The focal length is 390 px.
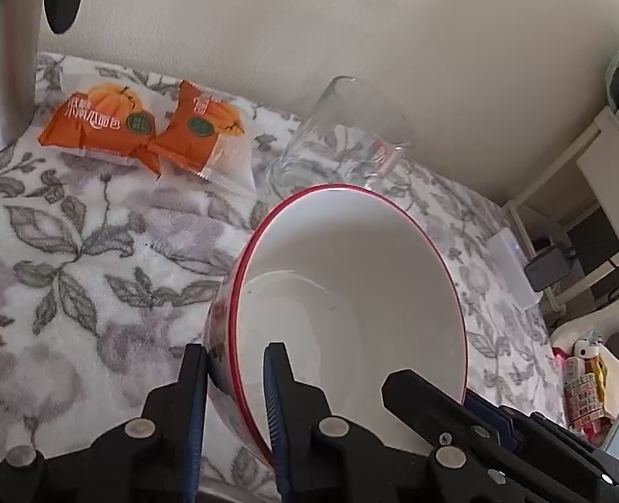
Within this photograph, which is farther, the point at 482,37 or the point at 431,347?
the point at 482,37

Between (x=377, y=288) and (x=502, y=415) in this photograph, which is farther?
(x=377, y=288)

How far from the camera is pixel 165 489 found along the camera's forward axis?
0.061m

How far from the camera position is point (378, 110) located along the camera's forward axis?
310 millimetres

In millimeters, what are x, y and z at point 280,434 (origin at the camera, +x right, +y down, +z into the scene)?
(-5, 42, 82)

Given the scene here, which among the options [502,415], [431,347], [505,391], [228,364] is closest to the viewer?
[228,364]

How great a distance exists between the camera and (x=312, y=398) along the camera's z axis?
93 millimetres

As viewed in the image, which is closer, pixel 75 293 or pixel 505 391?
pixel 75 293

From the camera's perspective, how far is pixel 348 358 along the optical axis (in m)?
0.188

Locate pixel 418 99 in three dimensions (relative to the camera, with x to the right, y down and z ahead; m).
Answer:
(0.154, -0.202, 0.482)

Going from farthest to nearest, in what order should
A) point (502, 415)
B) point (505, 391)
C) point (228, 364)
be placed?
point (505, 391) > point (502, 415) > point (228, 364)

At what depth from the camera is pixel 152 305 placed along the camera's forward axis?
229 millimetres

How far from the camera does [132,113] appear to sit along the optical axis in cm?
25.7

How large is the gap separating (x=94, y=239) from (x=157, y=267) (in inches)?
1.83

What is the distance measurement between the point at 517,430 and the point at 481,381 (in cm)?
24.2

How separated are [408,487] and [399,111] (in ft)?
0.979

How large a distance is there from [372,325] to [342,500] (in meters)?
0.132

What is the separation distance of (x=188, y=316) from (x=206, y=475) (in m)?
0.103

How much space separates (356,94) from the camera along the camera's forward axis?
0.301 m

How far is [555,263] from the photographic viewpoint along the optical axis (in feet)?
1.484

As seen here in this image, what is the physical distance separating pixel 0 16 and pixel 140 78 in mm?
195

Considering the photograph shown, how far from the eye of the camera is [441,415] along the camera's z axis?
0.444 ft

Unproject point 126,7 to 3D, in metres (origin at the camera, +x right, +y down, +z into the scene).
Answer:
(-0.175, -0.256, 0.307)
